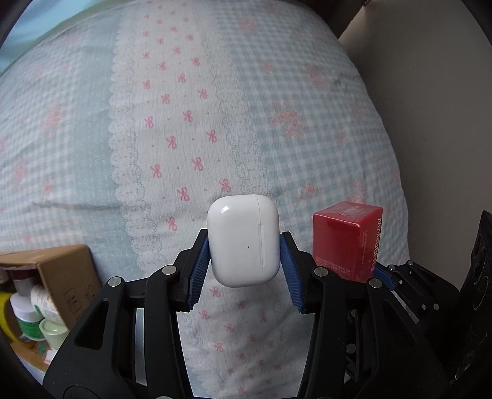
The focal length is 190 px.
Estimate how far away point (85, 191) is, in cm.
16.4
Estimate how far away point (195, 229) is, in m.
0.202
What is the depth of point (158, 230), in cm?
19.0
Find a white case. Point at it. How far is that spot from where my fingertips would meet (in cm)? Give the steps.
Where the fingertips would meet: pixel (245, 237), depth ~ 13.1 cm
White case: pixel (241, 223), depth ~ 10.6 cm
Ahead = object depth - fingertip depth = 10.6 - 13.1 = -2.5 cm
Right of the fingertips ~ -0.2 cm
Down from the fingertips ~ -1.5 cm
Straight-line distance = sqrt(ahead**2 + right**2 + down**2) = sqrt((-2.5)**2 + (-0.2)**2 + (-1.5)**2) = 2.9 cm
